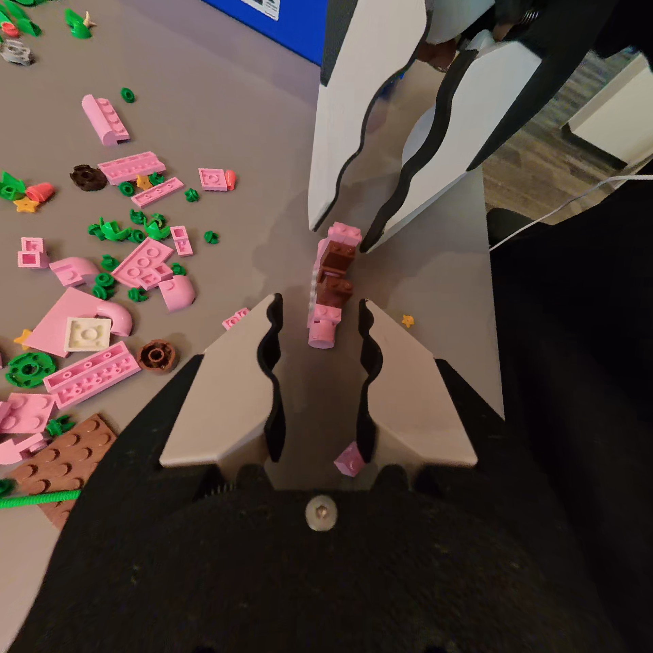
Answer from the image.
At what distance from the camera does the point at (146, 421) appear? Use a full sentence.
The point at (146, 421) appears at a camera distance of 7.1 cm.
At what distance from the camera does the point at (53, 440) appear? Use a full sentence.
The point at (53, 440) appears at a camera distance of 11.8 cm.
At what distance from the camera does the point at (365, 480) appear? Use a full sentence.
The point at (365, 480) appears at a camera distance of 15.2 cm.
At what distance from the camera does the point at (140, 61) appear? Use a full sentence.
The point at (140, 61) appears at a camera distance of 21.0 cm.
